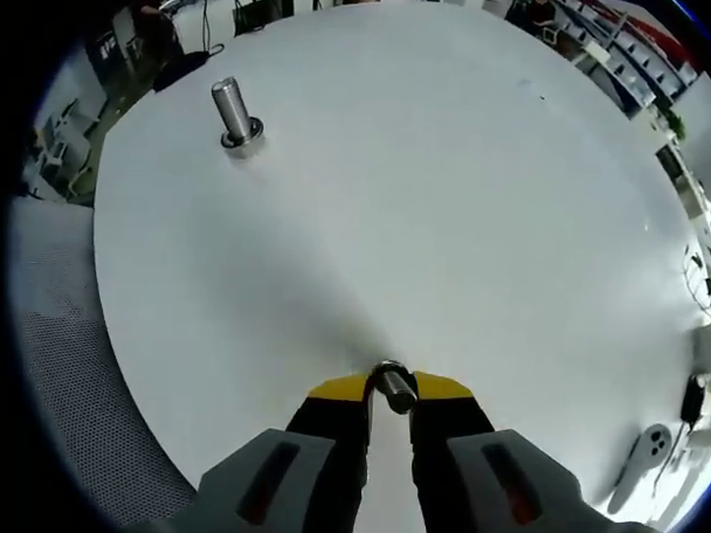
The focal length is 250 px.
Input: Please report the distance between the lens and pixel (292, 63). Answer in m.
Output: 0.216m
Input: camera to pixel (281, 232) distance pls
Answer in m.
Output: 0.151m
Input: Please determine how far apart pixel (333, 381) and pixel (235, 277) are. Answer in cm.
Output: 9.0cm
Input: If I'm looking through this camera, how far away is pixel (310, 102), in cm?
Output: 18.9cm
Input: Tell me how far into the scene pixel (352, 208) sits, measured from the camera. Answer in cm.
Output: 15.6cm
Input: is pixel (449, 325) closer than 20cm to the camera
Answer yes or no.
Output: Yes
